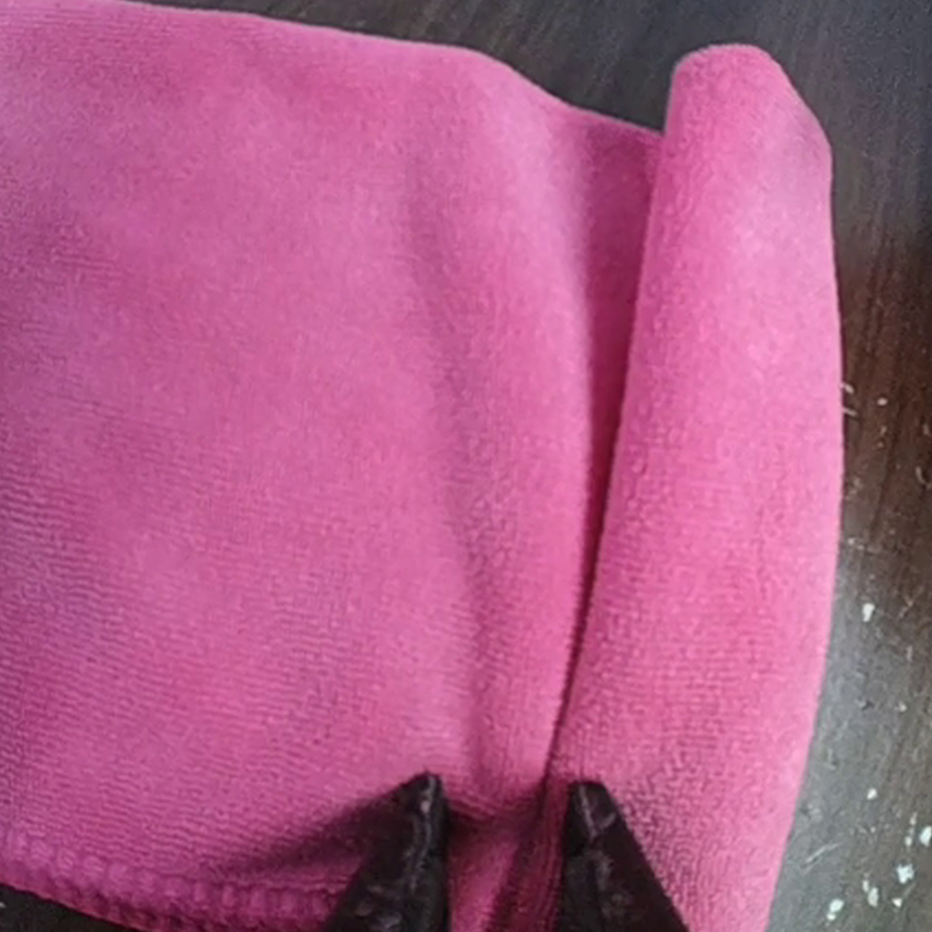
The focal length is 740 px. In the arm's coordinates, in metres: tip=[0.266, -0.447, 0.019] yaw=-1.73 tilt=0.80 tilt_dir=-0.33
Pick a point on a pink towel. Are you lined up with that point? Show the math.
Pink towel: pixel (294, 419)
Where the gripper would land, going straight down: (504, 816)
Offset right in the image: about -0.031 m
Offset up in the image: about 0.054 m
Image right, in the arm's axes = (cos(yaw), sin(yaw)) = (cos(-1.73), sin(-1.73)) = (-0.159, -0.987)
Image up, in the arm's axes = (-sin(yaw), cos(yaw)) = (0.987, -0.159)
Move = offset right * image right + offset up * image up = -0.031 * (-0.159, -0.987) + 0.054 * (0.987, -0.159) = (0.058, 0.022) m
Target = tip + move = (0.266, -0.447) + (0.058, 0.022) = (0.324, -0.425) m
Length of the move = sqrt(0.058^2 + 0.022^2) = 0.062 m
Lined up (within 0.02 m)? 0.062 >= 0.02, so no
